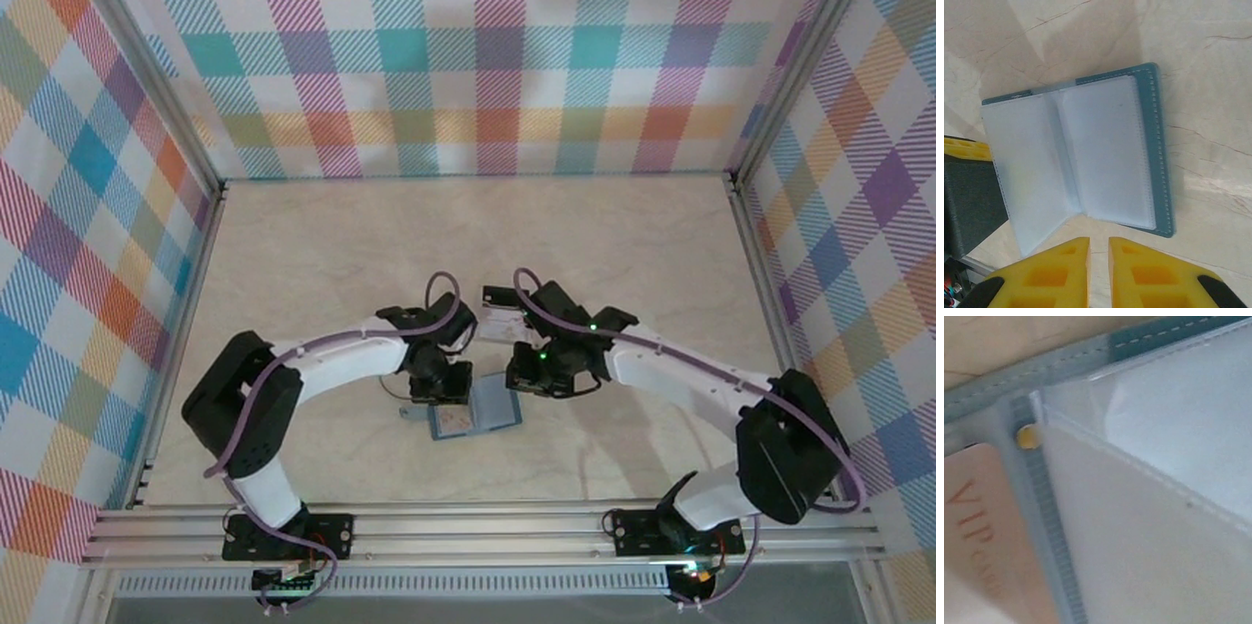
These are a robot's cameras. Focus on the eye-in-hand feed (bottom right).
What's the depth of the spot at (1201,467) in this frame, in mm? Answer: Roughly 107 millimetres.
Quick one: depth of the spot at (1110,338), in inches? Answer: It's roughly 3.8 inches from the lens.
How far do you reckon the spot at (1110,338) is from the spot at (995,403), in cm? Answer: Around 2.8 centimetres.
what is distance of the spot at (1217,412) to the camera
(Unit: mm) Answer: Around 103 millimetres.
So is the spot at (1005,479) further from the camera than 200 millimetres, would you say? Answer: Nope
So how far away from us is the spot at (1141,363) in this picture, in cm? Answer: 9.3 centimetres from the camera.
